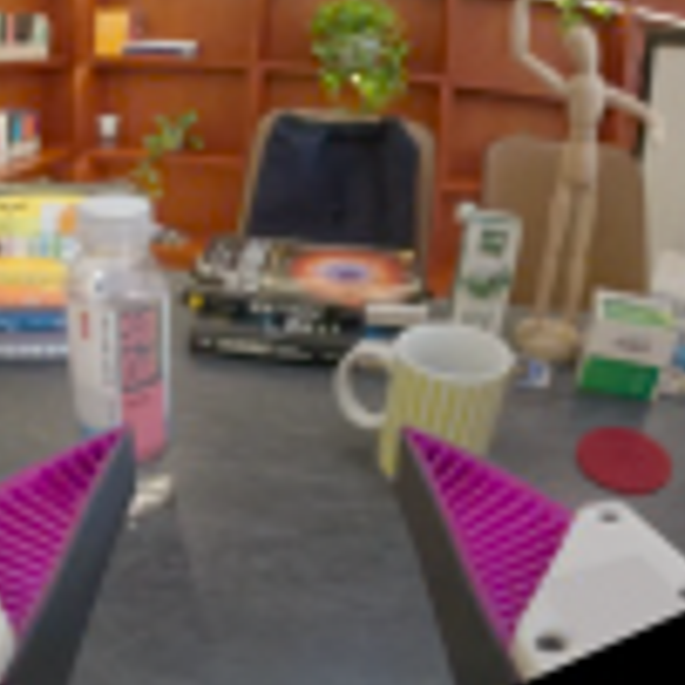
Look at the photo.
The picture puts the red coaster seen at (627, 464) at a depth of 0.428 metres.
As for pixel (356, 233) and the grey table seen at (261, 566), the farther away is pixel (356, 233).
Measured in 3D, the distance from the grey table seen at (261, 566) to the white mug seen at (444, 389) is 0.151 metres.
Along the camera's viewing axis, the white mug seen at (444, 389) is 0.364 metres out.
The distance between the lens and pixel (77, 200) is 0.570 metres.
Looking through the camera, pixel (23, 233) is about 0.505 metres away.
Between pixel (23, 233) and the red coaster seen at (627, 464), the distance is 0.575 metres.
